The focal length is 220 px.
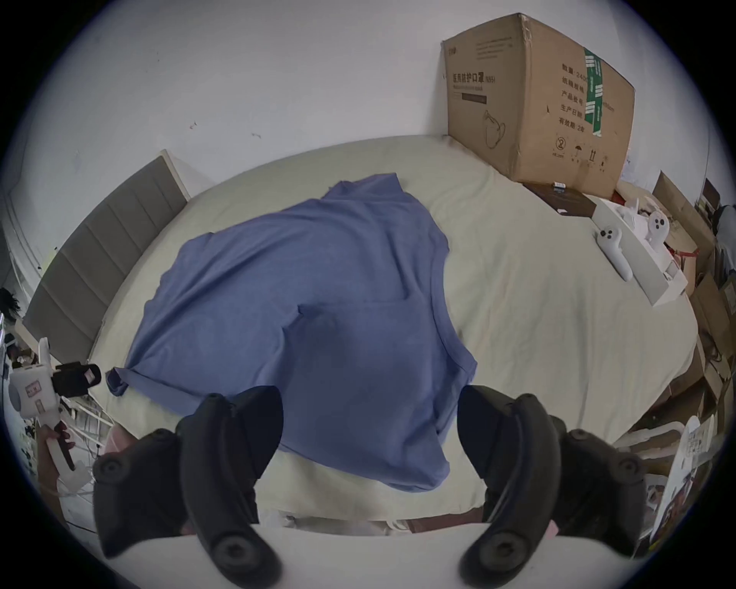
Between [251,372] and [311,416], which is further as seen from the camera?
[251,372]

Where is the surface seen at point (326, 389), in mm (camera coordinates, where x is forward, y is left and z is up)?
(208, 43, -96)

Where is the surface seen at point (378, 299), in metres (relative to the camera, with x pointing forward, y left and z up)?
(0.269, -0.013, -0.005)

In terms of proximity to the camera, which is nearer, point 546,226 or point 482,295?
point 482,295

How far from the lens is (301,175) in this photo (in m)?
0.622

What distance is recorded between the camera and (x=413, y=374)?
8.07 inches

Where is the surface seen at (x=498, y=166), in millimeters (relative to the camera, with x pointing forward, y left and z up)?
(498, -389, 382)

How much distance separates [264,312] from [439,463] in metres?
0.275

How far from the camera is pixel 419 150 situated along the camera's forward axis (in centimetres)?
63.4

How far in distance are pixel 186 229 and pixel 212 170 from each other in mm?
579

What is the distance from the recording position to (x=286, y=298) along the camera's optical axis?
293 mm

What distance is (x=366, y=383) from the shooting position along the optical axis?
207 millimetres

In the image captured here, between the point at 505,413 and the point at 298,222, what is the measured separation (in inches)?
17.61

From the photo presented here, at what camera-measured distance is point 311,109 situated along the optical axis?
72.8 cm

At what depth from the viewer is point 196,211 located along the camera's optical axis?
0.690 m

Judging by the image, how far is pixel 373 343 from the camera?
234 mm

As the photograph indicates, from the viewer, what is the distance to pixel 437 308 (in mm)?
247

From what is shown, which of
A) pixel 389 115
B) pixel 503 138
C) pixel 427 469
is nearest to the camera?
pixel 427 469

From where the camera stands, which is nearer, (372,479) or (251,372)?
(372,479)

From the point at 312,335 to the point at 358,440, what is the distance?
0.423 feet

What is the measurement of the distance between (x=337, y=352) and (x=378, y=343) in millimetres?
46

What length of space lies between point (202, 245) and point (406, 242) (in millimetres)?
509

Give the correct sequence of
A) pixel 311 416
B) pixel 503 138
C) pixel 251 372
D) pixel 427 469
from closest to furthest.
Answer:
pixel 427 469
pixel 311 416
pixel 251 372
pixel 503 138
